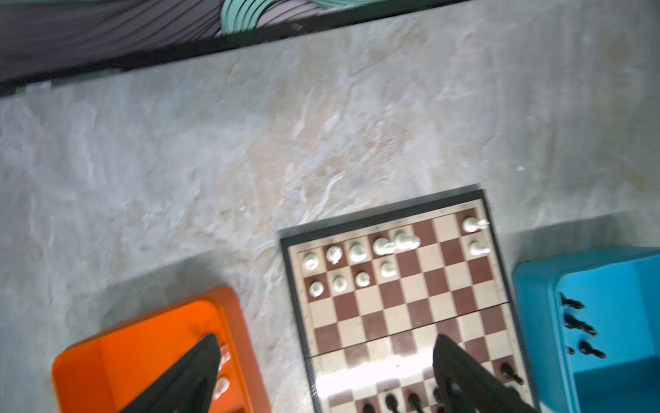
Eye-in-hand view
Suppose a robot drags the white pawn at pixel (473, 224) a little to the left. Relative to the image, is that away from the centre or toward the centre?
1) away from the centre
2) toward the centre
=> 2
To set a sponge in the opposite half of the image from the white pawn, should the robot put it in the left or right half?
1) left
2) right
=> 1
